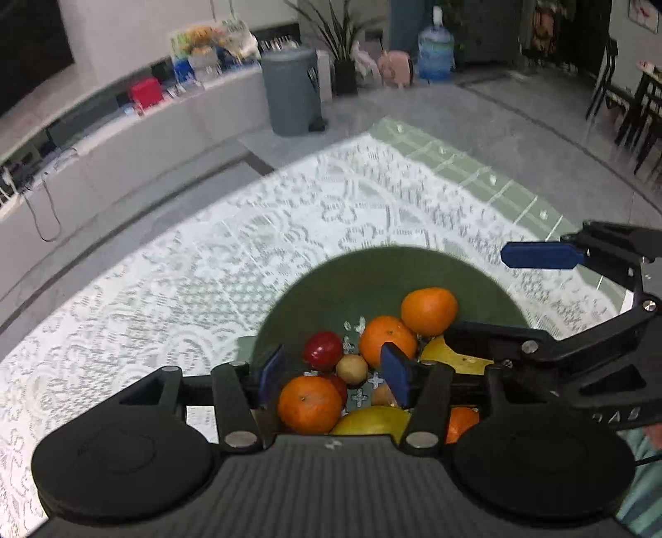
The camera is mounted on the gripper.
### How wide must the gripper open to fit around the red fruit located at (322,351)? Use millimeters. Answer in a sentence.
The true width of the red fruit located at (322,351) is 29 millimeters.

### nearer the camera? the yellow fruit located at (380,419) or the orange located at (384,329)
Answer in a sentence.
In this photo, of the yellow fruit located at (380,419) and the orange located at (384,329), the one closer to the camera is the yellow fruit.

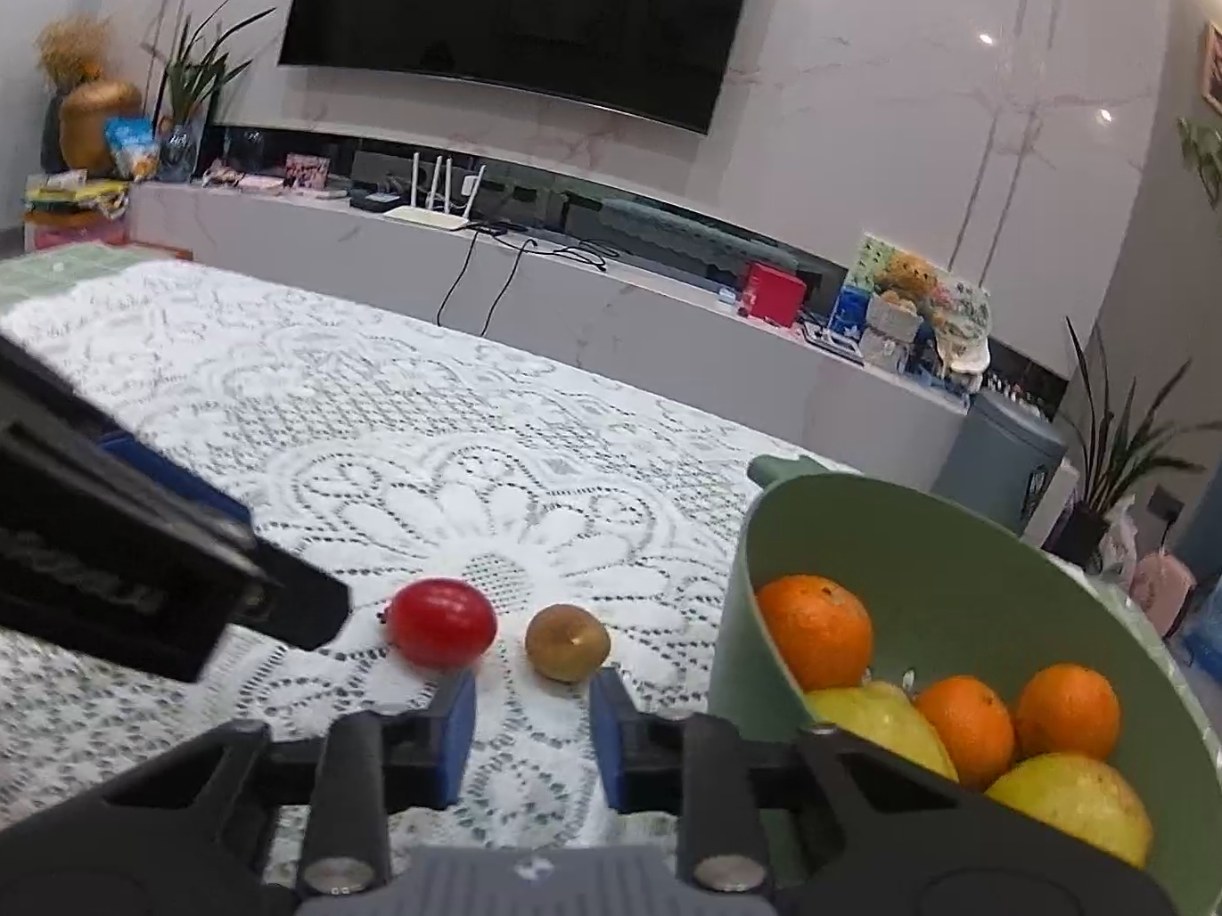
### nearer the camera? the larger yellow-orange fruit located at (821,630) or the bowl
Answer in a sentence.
In this photo, of the larger yellow-orange fruit located at (821,630) and the bowl, the one closer to the camera is the larger yellow-orange fruit.

